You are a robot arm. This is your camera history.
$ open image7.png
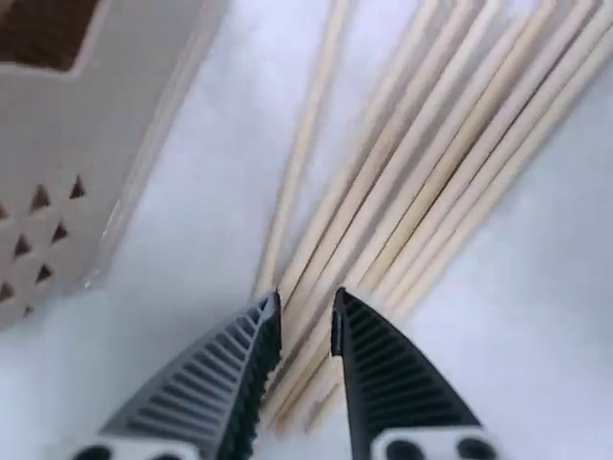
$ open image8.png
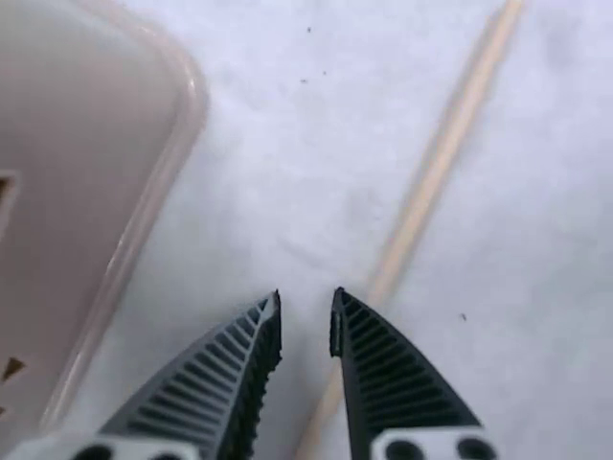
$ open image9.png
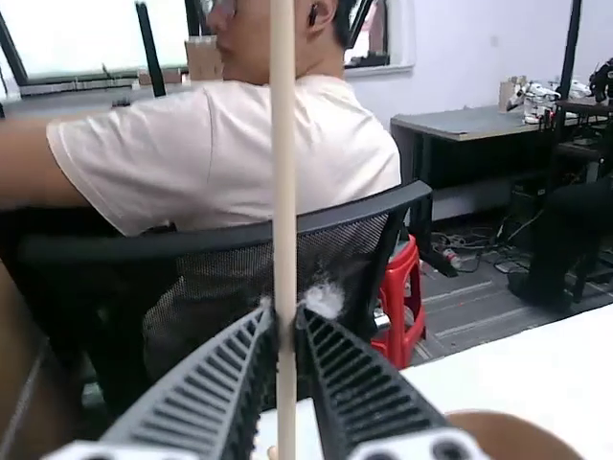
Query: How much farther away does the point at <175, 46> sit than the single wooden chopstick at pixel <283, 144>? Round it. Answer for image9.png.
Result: 1.55 meters
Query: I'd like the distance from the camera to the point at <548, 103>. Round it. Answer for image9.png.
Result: 1.65 meters
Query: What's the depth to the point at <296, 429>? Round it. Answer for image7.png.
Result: 0.18 meters
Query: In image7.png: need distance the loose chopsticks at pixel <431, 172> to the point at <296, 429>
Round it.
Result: 0.12 meters
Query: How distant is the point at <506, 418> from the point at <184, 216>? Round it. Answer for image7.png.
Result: 0.15 meters
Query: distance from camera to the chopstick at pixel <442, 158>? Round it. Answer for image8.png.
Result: 0.11 meters
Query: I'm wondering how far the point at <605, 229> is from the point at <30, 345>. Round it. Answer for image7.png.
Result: 0.23 meters
